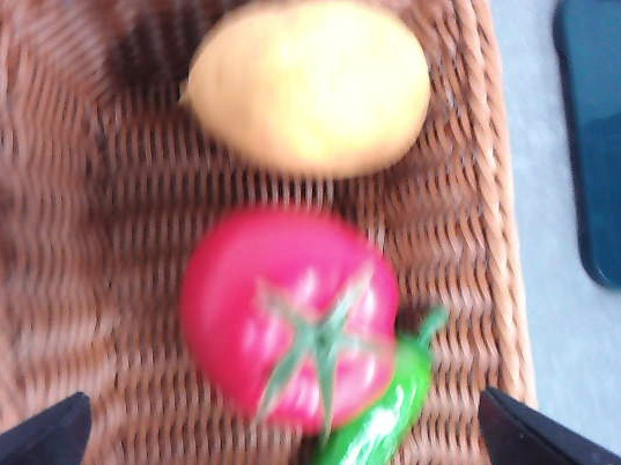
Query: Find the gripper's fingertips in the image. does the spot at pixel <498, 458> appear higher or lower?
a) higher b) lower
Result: b
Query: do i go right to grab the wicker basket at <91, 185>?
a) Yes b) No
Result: b
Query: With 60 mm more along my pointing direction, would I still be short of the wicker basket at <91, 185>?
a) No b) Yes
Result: b
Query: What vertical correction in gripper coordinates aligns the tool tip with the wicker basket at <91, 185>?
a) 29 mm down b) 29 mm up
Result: b
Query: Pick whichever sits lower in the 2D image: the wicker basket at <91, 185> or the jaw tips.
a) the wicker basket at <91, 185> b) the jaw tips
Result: b
